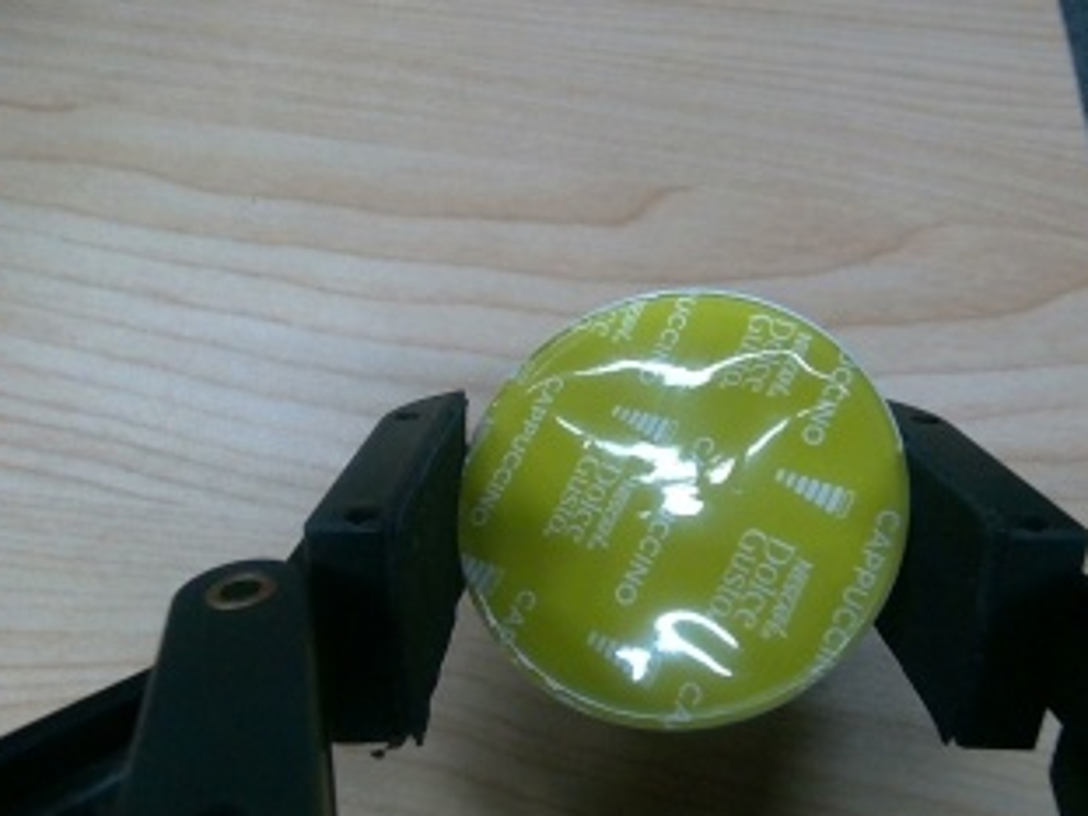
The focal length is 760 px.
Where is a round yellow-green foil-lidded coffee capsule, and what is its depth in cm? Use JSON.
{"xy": [687, 485], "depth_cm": 8.4}
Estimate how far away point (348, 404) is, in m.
0.134
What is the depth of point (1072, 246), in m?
0.156
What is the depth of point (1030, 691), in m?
0.072
